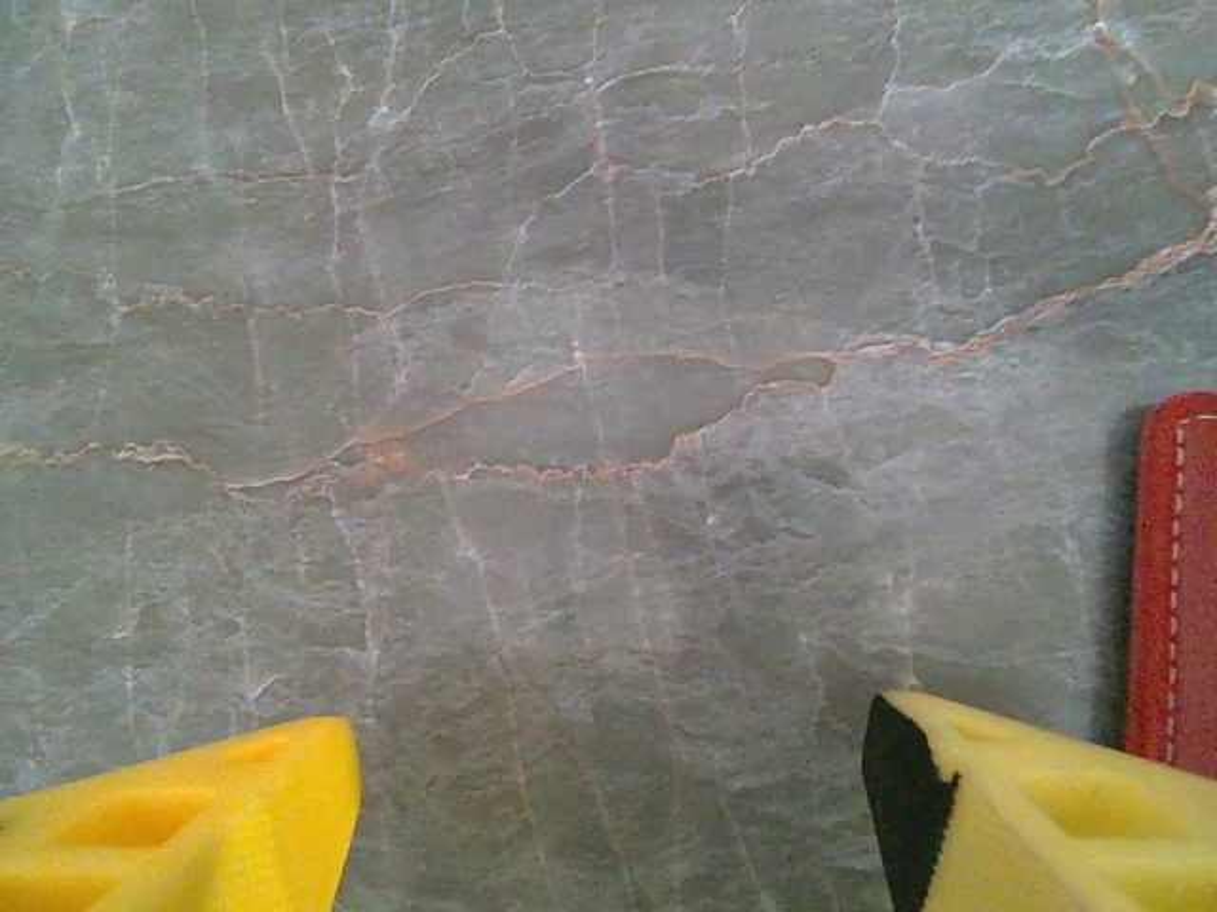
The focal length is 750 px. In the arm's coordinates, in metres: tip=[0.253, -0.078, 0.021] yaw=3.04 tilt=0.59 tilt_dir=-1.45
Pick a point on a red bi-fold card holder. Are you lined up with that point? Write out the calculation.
Red bi-fold card holder: pixel (1172, 645)
Spot straight below the gripper: (623, 711)
Error right in the picture ≈ 0.070 m
Error up in the picture ≈ 0.010 m
Picture right, in the arm's axes = (cos(yaw), sin(yaw)) = (cos(3.04), sin(3.04)) = (-0.995, 0.101)
Picture up, in the arm's axes = (-sin(yaw), cos(yaw)) = (-0.101, -0.995)
Move = error right × picture right + error up × picture up = 0.070 × (-0.995, 0.101) + 0.010 × (-0.101, -0.995) = (-0.071, -0.003) m
New position = tip + move = (0.253, -0.078) + (-0.071, -0.003) = (0.182, -0.081) m
Distance to move = √((-0.071)² + (-0.003)²) = 0.071 m
Lined up (within 0.02 m)? 0.071 ≥ 0.02, so no
